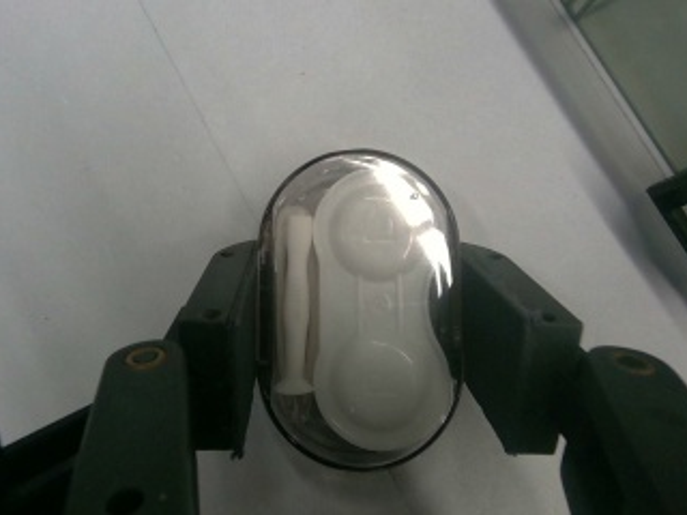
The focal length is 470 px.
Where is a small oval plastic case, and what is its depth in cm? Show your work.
Pixel: (359, 370)
Edges: (359, 151), (359, 468)
Span in pixels = 468 - 151 = 317 px
True span ≈ 5.6 cm
Distance from the camera = focal length · true span / span in pixels = 470 · 5.6 / 317 = 8.3 cm
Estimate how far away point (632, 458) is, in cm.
5.0
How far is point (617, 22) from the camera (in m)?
0.110
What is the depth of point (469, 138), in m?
0.115
